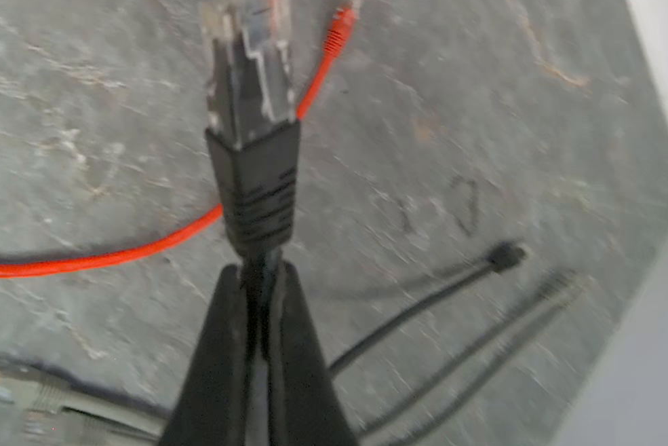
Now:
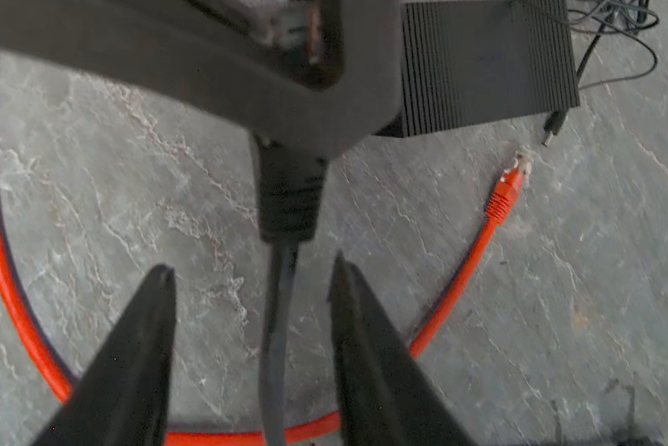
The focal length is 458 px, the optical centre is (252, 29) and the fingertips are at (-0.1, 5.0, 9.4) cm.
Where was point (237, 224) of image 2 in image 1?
[63, 82]
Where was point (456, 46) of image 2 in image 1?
out of view
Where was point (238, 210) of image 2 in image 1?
[62, 69]
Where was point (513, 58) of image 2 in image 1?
out of view
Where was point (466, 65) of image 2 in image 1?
out of view
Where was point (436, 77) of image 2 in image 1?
out of view
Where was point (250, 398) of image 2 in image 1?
[100, 230]
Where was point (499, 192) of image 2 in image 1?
[333, 28]
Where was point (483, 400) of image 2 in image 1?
[332, 206]
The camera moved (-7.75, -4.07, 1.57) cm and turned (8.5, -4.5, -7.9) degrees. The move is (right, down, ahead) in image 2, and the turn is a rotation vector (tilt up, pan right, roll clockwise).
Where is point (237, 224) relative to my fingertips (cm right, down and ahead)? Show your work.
Same point in image 1: (63, 82)
Lens distortion: small
With the camera's turn undone = (63, 82) rotated by (-8.5, 4.5, 7.9) degrees = (90, 125)
Disparity in x = 90 - 237 = -147 px
Pixels from centre = 90 - 252 = -162 px
Depth = (focal length × move right - pixels from centre × move ahead) / disparity = (458 × (-7.75) - (-162) × 1.57) / (-147) = (-3549.5 - (-254.34)) / (-147) = -3295.16 / (-147) = 22.4 cm
Right of the camera ≈ -0.7 cm
Down from the camera ≈ 8.9 cm
Offset = (right, down, depth) - fingertips = (-0.7, 8.9, 22.4) - (-0.1, 5.0, 9.4) = (-0.6, 3.9, 13.0) cm
Would the fingertips close on that exact spot? no
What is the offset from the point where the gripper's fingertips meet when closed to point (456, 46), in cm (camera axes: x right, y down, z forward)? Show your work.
Same point in image 1: out of view, so can't triangulate
Estimated depth ≈ 25.4 cm
Right of the camera = (x - centre x) × depth / focal length = (456 - 252) × 25.4 / 458 = 11.3 cm
Down from the camera = (y - centre y) × depth / focal length = (46 - 29) × 25.4 / 458 = 0.9 cm
Offset = (right, down, depth) - fingertips = (11.3, 0.9, 25.4) - (-0.1, 5.0, 9.4) = (11.4, -4.1, 16.0) cm
Would the fingertips close on that exact spot? no
